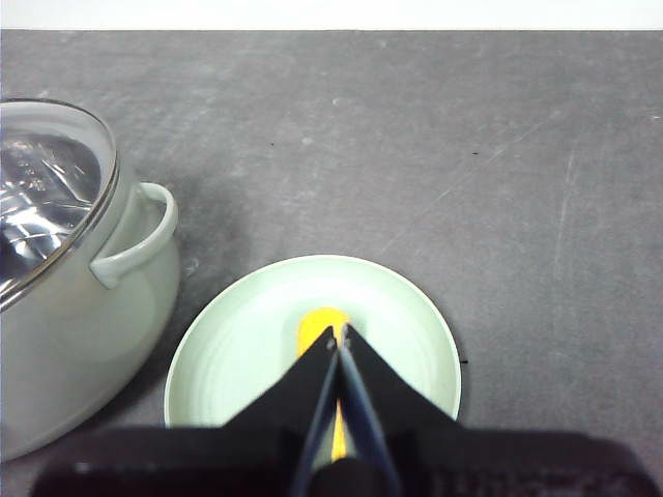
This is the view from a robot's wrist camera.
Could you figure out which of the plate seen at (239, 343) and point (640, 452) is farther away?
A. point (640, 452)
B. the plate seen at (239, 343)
B. the plate seen at (239, 343)

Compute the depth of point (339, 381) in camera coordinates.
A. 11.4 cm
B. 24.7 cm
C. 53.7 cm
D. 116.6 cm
A. 11.4 cm

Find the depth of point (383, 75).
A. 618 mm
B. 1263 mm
A. 618 mm

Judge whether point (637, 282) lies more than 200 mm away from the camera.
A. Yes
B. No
A. Yes

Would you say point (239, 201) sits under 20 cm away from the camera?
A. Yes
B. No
B. No

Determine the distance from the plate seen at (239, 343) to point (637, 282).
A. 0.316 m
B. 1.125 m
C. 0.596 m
A. 0.316 m

